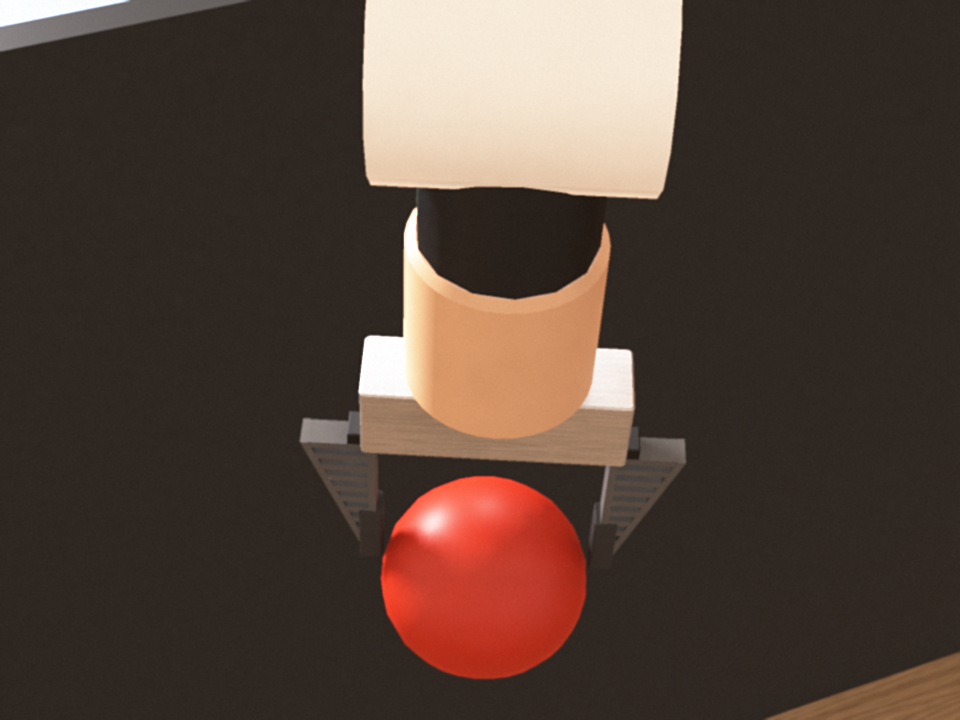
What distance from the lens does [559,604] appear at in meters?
0.632

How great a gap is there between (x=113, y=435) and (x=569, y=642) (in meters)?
0.571

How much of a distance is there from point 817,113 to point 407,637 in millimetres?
562

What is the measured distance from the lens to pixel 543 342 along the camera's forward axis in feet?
1.707

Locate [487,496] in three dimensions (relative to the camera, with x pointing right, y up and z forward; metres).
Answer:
(0.003, -0.053, 0.638)

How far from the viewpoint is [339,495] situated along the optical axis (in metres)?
0.625

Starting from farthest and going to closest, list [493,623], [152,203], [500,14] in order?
[152,203], [493,623], [500,14]

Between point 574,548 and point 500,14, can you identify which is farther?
point 574,548

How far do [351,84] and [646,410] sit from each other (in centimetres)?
43.9

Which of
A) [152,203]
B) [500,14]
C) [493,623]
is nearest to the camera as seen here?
[500,14]

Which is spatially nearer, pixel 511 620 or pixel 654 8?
pixel 654 8

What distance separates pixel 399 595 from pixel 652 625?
2.985 feet

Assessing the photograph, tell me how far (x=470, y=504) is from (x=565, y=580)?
0.154 feet

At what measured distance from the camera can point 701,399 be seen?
1266mm

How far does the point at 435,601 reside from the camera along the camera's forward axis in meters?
0.624

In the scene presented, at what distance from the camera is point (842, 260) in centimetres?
120.0

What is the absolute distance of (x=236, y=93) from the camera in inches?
34.79

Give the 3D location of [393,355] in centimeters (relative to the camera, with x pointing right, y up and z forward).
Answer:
(-3.1, 0.2, 58.0)

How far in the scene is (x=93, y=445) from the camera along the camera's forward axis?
1.050m

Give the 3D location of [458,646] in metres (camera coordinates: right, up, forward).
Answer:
(-0.008, -0.110, 0.631)

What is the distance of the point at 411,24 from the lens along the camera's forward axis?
438mm

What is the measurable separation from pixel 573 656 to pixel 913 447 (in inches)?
14.14

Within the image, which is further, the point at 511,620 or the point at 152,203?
the point at 152,203
